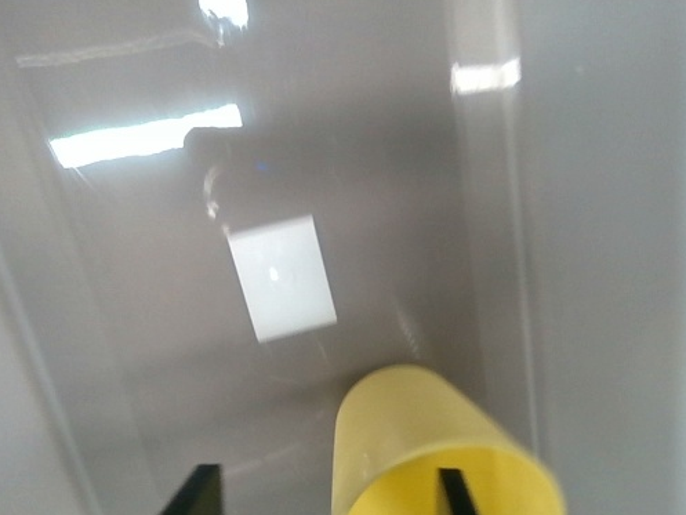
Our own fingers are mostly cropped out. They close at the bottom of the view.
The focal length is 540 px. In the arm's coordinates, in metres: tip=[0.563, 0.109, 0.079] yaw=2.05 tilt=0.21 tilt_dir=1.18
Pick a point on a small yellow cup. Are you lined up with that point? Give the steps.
Small yellow cup: pixel (406, 425)
Where the gripper would land: (329, 510)
Gap right in the picture: about 0.026 m
Gap up in the picture: about 0.020 m
Picture right, in the arm's axes = (cos(yaw), sin(yaw)) = (cos(2.05), sin(2.05)) = (-0.461, 0.887)
Picture up, in the arm's axes = (-sin(yaw), cos(yaw)) = (-0.887, -0.461)
Move = gap right * picture right + gap up * picture up = 0.026 * (-0.461, 0.887) + 0.020 * (-0.887, -0.461) = (-0.030, 0.014) m
New position = tip + move = (0.563, 0.109) + (-0.030, 0.014) = (0.533, 0.123) m
Length of the move = sqrt((-0.030)^2 + 0.014^2) = 0.033 m
Lined up (within 0.02 m)? 0.033 >= 0.02, so no
